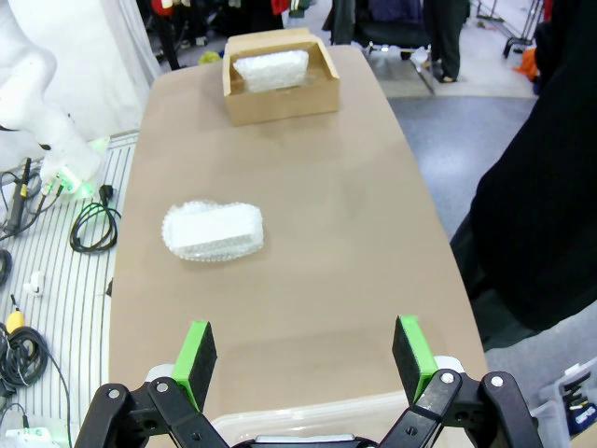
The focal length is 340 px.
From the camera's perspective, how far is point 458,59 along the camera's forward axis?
2110 millimetres

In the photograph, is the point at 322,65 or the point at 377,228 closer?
the point at 377,228

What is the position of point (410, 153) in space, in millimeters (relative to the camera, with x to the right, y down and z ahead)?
(229, -158, 658)

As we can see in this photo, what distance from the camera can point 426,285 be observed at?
515 mm

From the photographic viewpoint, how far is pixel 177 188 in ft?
2.120

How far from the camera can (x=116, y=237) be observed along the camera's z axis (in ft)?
2.441

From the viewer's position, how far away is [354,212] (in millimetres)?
594

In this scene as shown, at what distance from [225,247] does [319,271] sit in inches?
6.03

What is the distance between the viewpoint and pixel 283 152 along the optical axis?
0.676 m

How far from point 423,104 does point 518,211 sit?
5.967ft

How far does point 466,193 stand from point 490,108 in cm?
89.6

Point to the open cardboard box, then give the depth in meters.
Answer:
(280, 103), 0.690 meters

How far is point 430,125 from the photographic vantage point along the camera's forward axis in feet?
6.483

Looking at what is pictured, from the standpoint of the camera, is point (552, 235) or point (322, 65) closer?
point (552, 235)

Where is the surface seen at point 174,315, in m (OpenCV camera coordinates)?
(-0.200, 0.137, 0.513)

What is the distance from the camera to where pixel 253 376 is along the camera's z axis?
0.461 metres

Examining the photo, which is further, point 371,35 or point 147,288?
point 371,35

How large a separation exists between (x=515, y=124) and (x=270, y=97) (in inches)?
84.00
